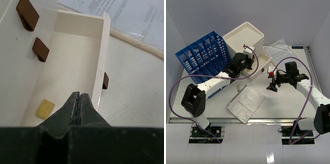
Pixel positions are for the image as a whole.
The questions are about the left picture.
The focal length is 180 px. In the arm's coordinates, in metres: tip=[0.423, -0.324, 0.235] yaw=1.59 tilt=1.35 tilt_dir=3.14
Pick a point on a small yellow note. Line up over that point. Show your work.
Small yellow note: pixel (44, 108)
Going straight down, the gripper lands at: (76, 137)
Error right in the picture ≈ -0.061 m
Error up in the picture ≈ 0.048 m
Picture right, in the arm's axes = (cos(yaw), sin(yaw)) = (cos(1.59), sin(1.59)) = (-0.019, 1.000)
Picture up, in the arm's axes = (-sin(yaw), cos(yaw)) = (-1.000, -0.019)
Move = error right × picture right + error up × picture up = -0.061 × (-0.019, 1.000) + 0.048 × (-1.000, -0.019) = (-0.047, -0.062) m
Goal = tip + move = (0.423, -0.324) + (-0.047, -0.062) = (0.376, -0.386) m
Distance to move = √((-0.047)² + (-0.062)²) = 0.078 m
Lined up before the move (within 0.02 m)? 0.078 ≥ 0.02, so no
